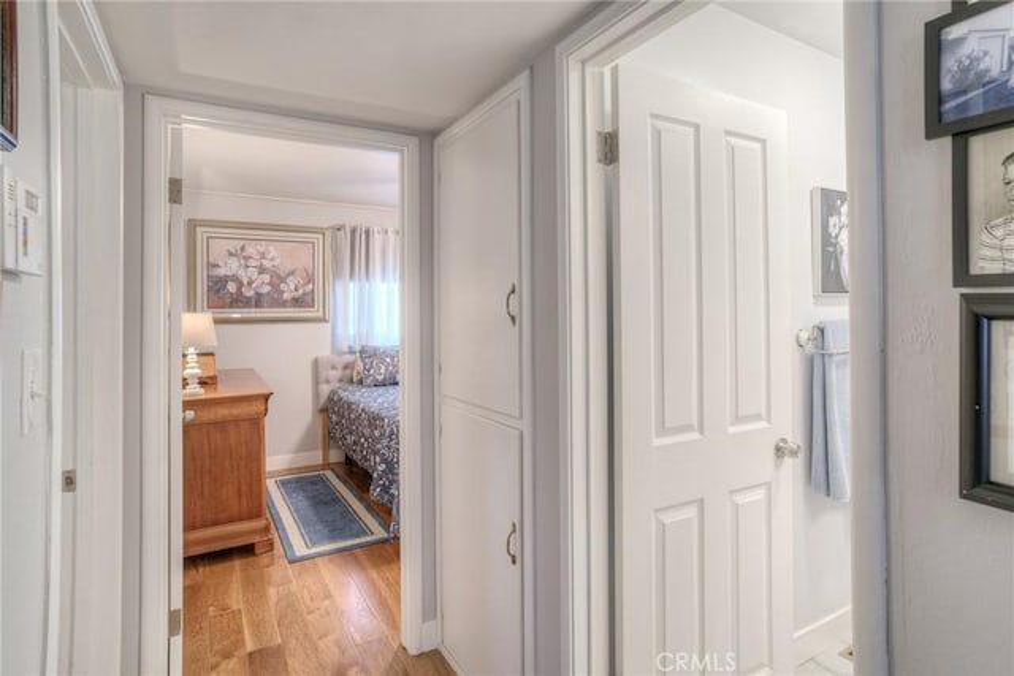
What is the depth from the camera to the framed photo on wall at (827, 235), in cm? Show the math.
Edges: (828, 188), (830, 296)
Physical size across the line of sight ~ 40.0 cm
Apparent size = sqrt((830 - 828)**2 + (296 - 188)**2) = 108 px
Focal length ~ 540 px
Distance = focal length * physical size / apparent size = 540 * 40.0 / 108 = 200.0 cm
